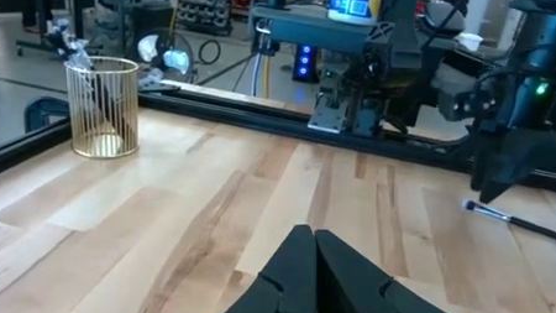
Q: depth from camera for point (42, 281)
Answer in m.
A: I'd estimate 0.28 meters.
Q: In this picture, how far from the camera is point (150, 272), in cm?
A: Depth: 30 centimeters.
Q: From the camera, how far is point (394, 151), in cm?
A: Estimated at 58 centimeters.
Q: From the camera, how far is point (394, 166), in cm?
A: The depth is 56 centimeters.
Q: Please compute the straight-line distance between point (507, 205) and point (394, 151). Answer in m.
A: Approximately 0.16 meters.
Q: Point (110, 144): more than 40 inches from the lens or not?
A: no
